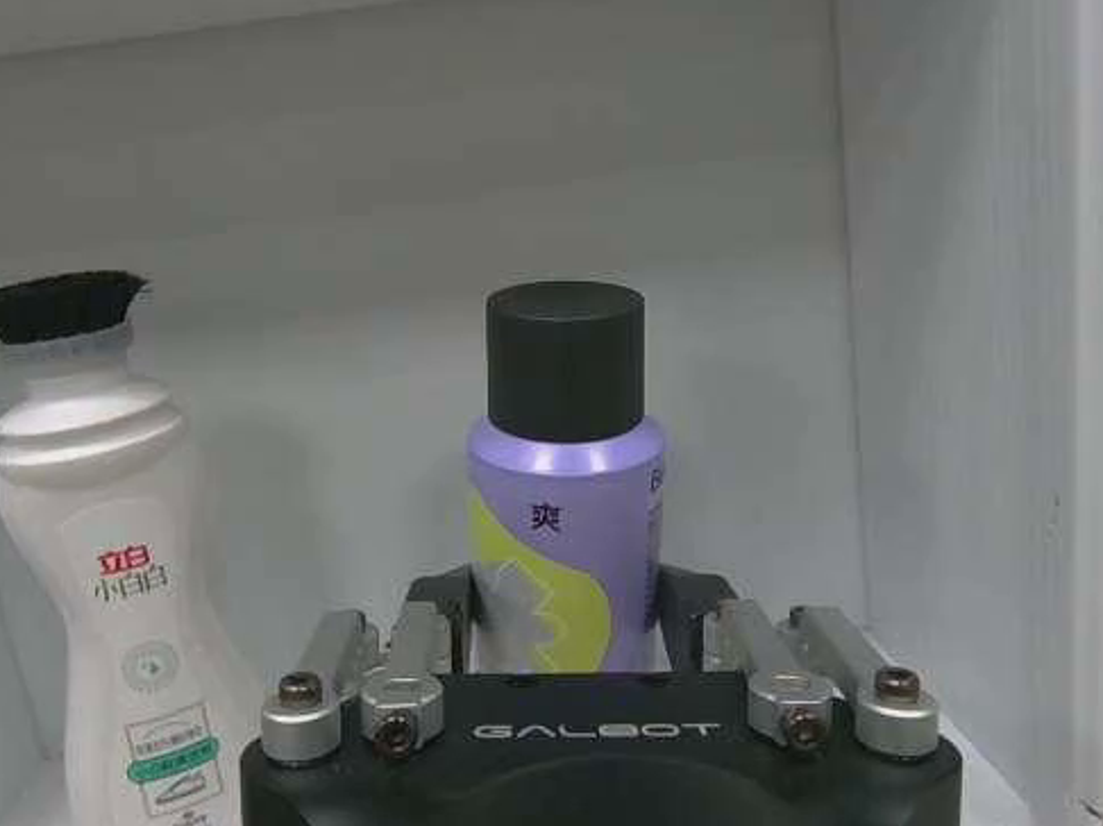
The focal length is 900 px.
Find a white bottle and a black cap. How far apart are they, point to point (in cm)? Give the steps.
White bottle: pixel (96, 459), depth ~ 18.7 cm
Black cap: pixel (66, 305), depth ~ 18.6 cm
Difference across the image ~ 3.3 cm
Depth difference = 18.7 - 18.6 = 0.1 cm
Distance = sqrt(difference across the image**2 + depth difference**2) = sqrt(3.3**2 + 0.1**2) = 3.3 cm
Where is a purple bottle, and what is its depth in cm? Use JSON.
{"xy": [566, 452], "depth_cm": 19.0}
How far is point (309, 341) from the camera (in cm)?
25.9
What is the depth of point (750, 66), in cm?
25.3
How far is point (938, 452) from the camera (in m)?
0.222
